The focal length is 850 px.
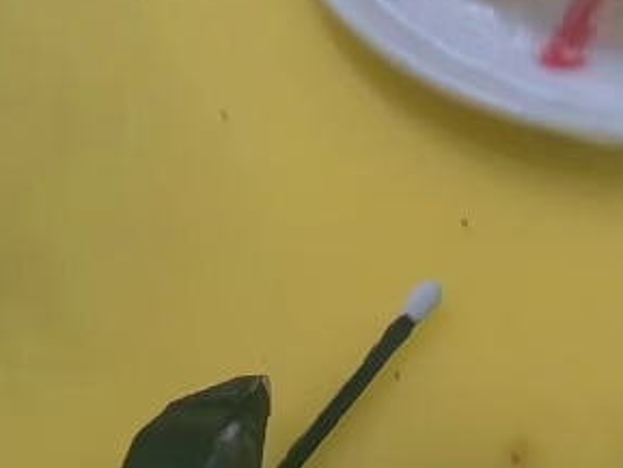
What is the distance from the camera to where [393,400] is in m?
0.119

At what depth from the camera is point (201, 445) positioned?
0.076m

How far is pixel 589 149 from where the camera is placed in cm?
14.4

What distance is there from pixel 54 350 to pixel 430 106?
7.5 cm

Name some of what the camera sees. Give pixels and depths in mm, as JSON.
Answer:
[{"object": "short dark white-tipped match", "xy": [343, 393], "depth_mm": 115}]

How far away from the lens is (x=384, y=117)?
0.493ft

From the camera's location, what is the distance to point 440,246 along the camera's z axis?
13.5 centimetres

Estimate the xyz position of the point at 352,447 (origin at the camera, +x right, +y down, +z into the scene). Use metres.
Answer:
(0.006, 0.029, 0.115)

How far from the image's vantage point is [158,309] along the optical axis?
0.128 meters

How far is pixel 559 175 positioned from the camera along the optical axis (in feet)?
0.466

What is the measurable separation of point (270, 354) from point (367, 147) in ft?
0.140

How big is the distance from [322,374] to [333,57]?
2.53 inches

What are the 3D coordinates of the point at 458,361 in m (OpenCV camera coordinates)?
(0.022, 0.019, 0.122)

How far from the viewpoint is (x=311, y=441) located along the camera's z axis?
0.113 m
